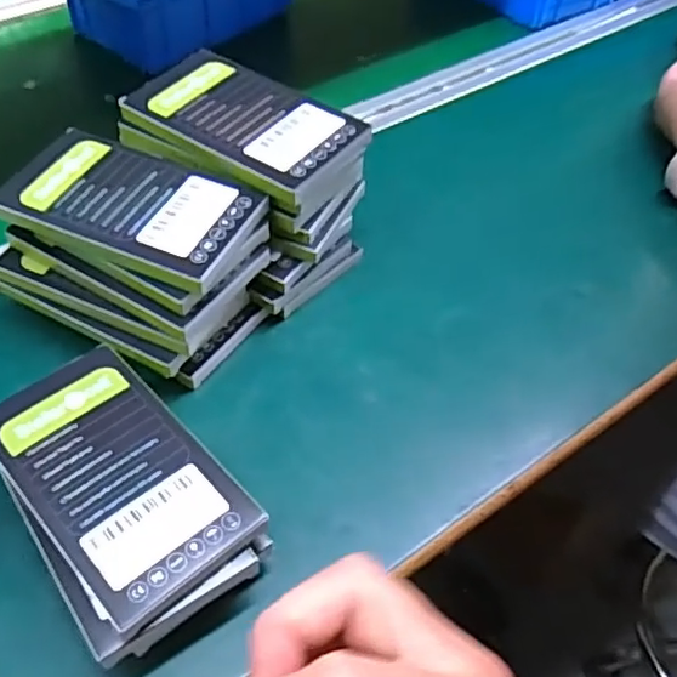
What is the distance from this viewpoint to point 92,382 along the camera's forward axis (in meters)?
0.356

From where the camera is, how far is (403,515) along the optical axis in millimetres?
379

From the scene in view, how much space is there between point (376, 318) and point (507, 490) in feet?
0.452

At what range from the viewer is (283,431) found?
406mm

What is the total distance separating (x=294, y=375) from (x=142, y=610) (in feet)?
0.587

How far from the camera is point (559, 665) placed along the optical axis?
0.994m

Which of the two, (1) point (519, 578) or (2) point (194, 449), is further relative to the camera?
(1) point (519, 578)

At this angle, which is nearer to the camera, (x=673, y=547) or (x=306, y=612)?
(x=306, y=612)

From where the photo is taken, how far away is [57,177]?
1.322ft

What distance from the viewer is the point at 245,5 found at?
2.175ft

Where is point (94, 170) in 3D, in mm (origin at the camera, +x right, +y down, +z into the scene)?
(-140, -95, 409)

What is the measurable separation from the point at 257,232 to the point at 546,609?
0.809m

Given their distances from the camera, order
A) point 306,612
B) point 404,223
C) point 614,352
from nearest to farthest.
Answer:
point 306,612 < point 614,352 < point 404,223

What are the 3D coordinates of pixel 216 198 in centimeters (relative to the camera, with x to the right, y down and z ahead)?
(-6.8, -7.7, 39.9)

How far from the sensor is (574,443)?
16.46 inches

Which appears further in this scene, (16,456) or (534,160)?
(534,160)

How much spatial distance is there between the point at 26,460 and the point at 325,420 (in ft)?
0.539

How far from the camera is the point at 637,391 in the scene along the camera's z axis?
0.440 metres

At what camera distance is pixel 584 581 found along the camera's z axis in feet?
3.268

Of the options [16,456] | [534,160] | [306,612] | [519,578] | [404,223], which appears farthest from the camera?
[519,578]

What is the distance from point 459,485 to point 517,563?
2.317ft

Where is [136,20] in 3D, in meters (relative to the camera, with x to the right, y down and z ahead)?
(-0.168, -0.262, 0.602)

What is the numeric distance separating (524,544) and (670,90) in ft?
2.136
